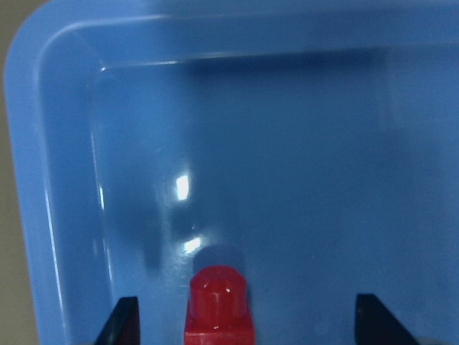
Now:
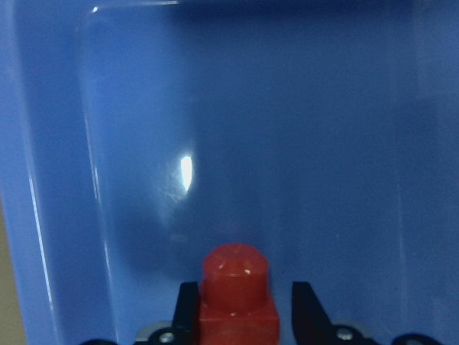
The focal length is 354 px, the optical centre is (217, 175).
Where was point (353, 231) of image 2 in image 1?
[327, 253]
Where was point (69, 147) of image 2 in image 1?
[80, 184]
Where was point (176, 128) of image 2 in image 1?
[172, 166]
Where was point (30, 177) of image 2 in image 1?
[49, 212]
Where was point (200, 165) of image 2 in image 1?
[193, 197]
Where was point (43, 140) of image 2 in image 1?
[60, 180]
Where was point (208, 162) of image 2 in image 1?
[199, 195]
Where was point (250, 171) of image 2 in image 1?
[236, 202]
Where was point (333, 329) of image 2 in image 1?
on the gripper
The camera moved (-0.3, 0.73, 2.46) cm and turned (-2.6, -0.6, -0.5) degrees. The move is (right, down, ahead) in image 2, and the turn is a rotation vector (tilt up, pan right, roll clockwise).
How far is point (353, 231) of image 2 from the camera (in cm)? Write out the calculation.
In image 1: (327, 253)
Lens distortion: small
Without the rotation = (327, 253) rotated by (2.6, 0.6, 0.5) degrees = (329, 238)
Disparity in x = 329 − 353 = -24 px
Pixels from centre = 329 − 217 = 112 px
Depth = (focal length × move right − pixels from centre × move ahead) ÷ disparity = (354 × (-0.3) − 112 × 2.46) ÷ (-24) = (-106.2 − 275.52) ÷ (-24) = -381.72 ÷ (-24) = 15.9 cm
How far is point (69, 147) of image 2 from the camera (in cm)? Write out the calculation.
In image 1: (80, 184)
Lens distortion: small
Without the rotation = (80, 184) rotated by (2.6, 0.6, 0.5) degrees = (84, 167)
Disparity in y = 167 − 147 = 20 px
Pixels from centre = 167 − 175 = -8 px
Depth = (focal length × move down − pixels from centre × move ahead) ÷ disparity = (354 × 0.73 − (-8) × 2.46) ÷ 20 = (258.42 − (-19.68)) ÷ 20 = 278.1 ÷ 20 = 13.9 cm
